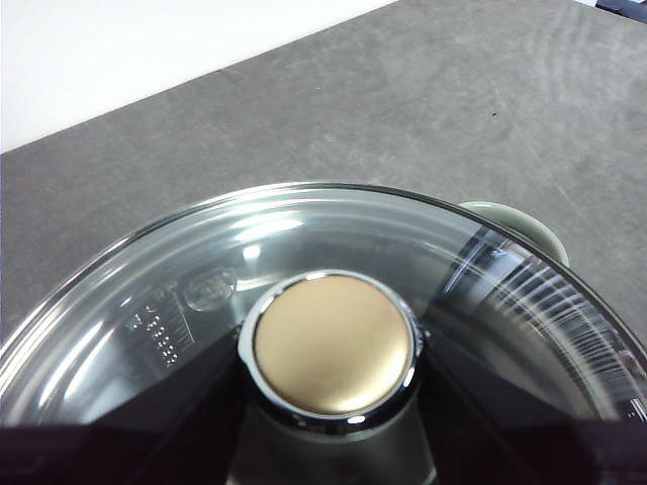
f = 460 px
What depth does the camera see the point at [253, 130] at?
[A] 49.4 centimeters
[B] 100.5 centimeters
Answer:
A
whats closer to the camera the point at [482, 462] or the point at [26, 104]
[A] the point at [26, 104]
[B] the point at [482, 462]
Answer:
B
How far away does the point at [95, 78] sit from the point where this was shot?
[A] 49.0 centimeters
[B] 91.0 centimeters
Answer:
A
I'd like the distance from the camera to the point at [215, 123].
[A] 30.3 centimeters
[B] 18.3 centimeters
[C] 50.2 centimeters
Answer:
C
What's the camera depth reading for the point at [555, 179]?
[A] 22.6 centimeters
[B] 44.4 centimeters
Answer:
B
i need the depth for the point at [576, 156]
[A] 72.7 centimeters
[B] 46.6 centimeters
[C] 113.4 centimeters
Answer:
B
Roughly how far is the point at [576, 156] from the point at [26, 104] in the actual scene?
[A] 55.5 centimeters
[B] 137.6 centimeters
[C] 87.4 centimeters
Answer:
A
